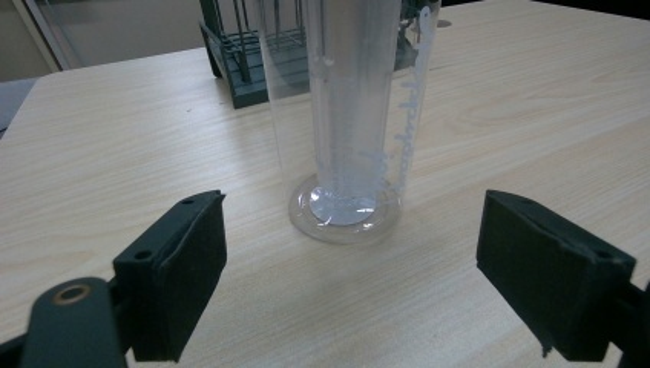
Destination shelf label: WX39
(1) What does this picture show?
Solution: It shows a clear, cylinder-shaped container with markings on its side standing on a light wood-grain table, between two dark gripper fingers.
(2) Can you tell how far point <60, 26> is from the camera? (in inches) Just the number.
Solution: 49.3
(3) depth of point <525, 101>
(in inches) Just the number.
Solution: 12.4
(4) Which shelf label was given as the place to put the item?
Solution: WX39
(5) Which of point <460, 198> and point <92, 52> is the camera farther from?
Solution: point <92, 52>
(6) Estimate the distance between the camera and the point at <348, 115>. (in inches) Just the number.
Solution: 5.4
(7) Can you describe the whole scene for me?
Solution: A tall transparent container with a round base stands on a pale wood-grain table, with its top cut off by the edge of the photo. Behind it is a dark green rack-like frame with thin bars. Two black gripper fingers reach in from the left and right sides in the foreground.
